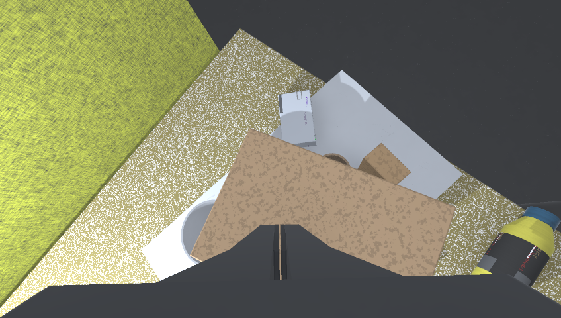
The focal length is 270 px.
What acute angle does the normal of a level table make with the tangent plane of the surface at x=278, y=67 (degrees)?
About 90 degrees
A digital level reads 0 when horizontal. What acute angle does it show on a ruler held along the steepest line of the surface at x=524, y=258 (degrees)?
About 11 degrees
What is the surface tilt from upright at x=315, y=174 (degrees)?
About 90 degrees
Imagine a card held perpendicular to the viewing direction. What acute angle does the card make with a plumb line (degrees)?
About 74 degrees
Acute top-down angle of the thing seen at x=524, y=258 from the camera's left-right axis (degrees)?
About 52 degrees
